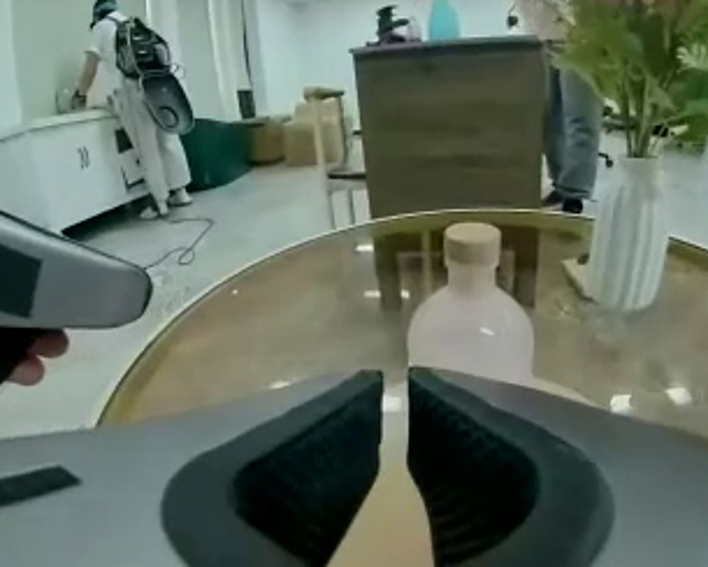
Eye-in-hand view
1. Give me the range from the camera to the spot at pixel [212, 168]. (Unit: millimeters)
2935 mm.
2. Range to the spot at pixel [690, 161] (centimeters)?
198.8 cm.
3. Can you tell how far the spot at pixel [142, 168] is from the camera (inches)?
85.7 in.
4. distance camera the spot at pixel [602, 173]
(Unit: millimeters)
1998 mm.
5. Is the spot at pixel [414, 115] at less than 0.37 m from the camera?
No.
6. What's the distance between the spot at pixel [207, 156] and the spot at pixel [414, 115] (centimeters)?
261.9 cm.
